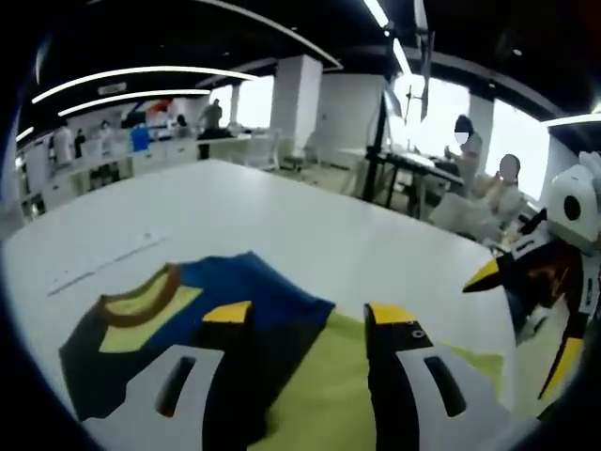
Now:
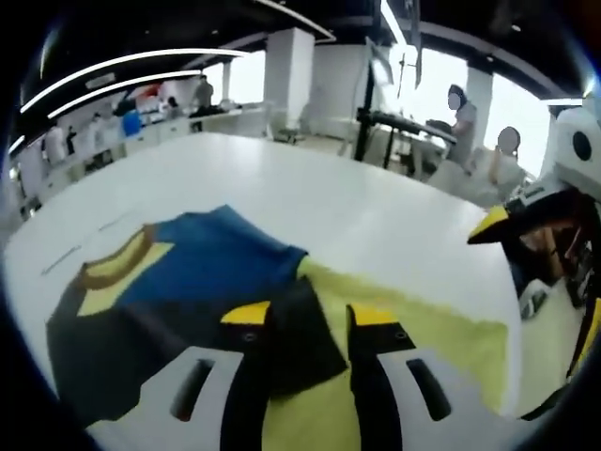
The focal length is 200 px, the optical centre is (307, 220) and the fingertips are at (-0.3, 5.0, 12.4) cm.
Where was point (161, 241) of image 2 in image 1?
[188, 284]
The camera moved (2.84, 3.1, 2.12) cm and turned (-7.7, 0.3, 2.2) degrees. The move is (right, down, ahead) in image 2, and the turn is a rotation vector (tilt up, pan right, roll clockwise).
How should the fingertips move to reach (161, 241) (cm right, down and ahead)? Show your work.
Same point in image 1: (188, 284)
Lens distortion: too large to triangulate
Depth: about 19.1 cm
Right of the camera: about -17.4 cm
Down from the camera: about 2.4 cm
From the fingertips = (right, down, depth) - fingertips = (-17.4, 2.4, 19.1) - (-0.3, 5.0, 12.4) = (-17.1, -2.6, 6.7) cm
Between the fingers? no
